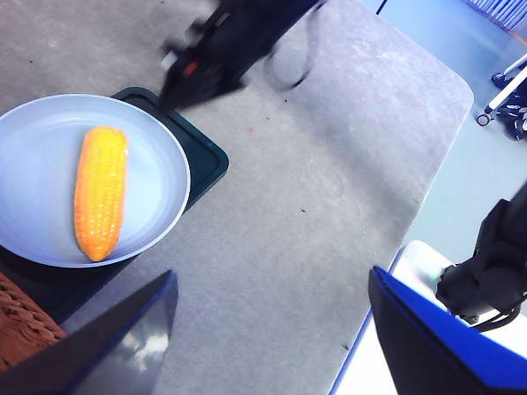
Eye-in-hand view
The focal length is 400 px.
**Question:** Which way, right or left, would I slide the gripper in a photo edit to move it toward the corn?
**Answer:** Left

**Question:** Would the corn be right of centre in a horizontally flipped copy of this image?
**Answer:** Yes

